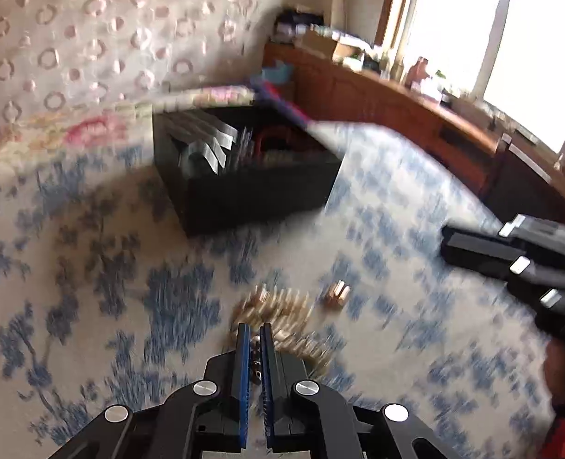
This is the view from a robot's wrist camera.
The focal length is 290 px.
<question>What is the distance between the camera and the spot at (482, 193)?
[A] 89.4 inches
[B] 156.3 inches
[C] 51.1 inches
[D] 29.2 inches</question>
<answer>D</answer>
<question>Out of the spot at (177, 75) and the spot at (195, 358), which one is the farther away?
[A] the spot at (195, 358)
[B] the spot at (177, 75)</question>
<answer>B</answer>
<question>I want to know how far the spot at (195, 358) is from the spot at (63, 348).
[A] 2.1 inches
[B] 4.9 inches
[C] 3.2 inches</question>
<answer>C</answer>
